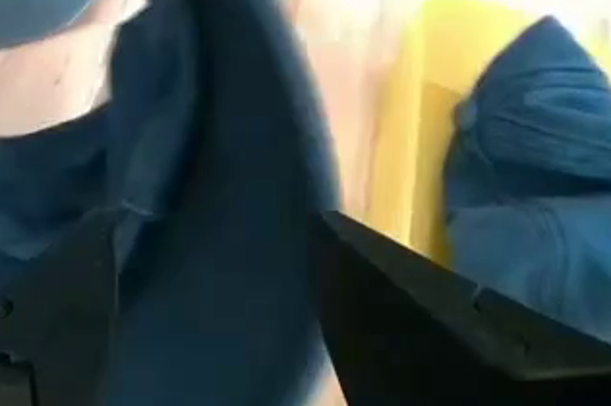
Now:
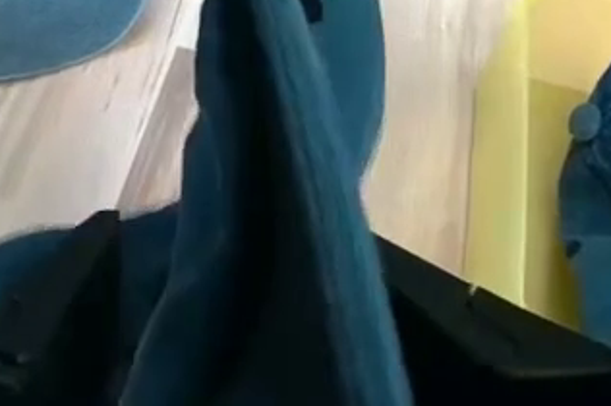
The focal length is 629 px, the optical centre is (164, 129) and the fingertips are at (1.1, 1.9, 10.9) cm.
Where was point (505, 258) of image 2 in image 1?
[397, 225]
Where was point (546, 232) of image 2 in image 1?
[430, 206]
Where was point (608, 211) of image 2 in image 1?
[477, 188]
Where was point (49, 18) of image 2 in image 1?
out of view
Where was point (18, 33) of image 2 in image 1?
out of view
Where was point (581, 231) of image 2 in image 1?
[456, 204]
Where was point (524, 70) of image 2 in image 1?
[420, 73]
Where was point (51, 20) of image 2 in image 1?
out of view
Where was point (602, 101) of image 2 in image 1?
[479, 98]
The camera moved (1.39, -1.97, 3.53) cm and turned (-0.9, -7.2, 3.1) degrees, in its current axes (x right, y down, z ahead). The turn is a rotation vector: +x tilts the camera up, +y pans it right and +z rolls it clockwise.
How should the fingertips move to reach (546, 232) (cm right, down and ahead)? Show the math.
Same point in image 1: (430, 206)
Lens distortion: small
With the camera's turn undone = (430, 206) rotated by (0.9, 7.2, -3.1) degrees = (532, 183)
Shift in y = 183 - 232 = -49 px
Pixels from centre = 183 - 129 = 54 px
Depth = (focal length × move down - pixels from centre × move ahead) / shift = (629 × (-1.97) - 54 × 3.53) / (-49) = (-1239.13 - 190.62) / (-49) = -1429.75 / (-49) = 29.2 cm
Right of the camera ≈ 17.9 cm
Down from the camera ≈ 4.8 cm
From the fingertips = (right, down, depth) - fingertips = (17.9, 4.8, 29.2) - (1.1, 1.9, 10.9) = (16.8, 2.9, 18.3) cm
Between the fingers? no
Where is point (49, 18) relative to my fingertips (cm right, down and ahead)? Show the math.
Same point in image 1: out of view, so can't triangulate
Estimated depth ≈ 33.2 cm
Right of the camera = (x - centre x) × depth / focal length = (49 - 164) × 33.2 / 629 = -6.1 cm
Down from the camera = (y - centre y) × depth / focal length = (18 - 129) × 33.2 / 629 = -5.9 cm
From the fingertips = (right, down, depth) - fingertips = (-6.1, -5.9, 33.2) - (1.1, 1.9, 10.9) = (-7.2, -7.8, 22.3) cm
Between the fingers? no
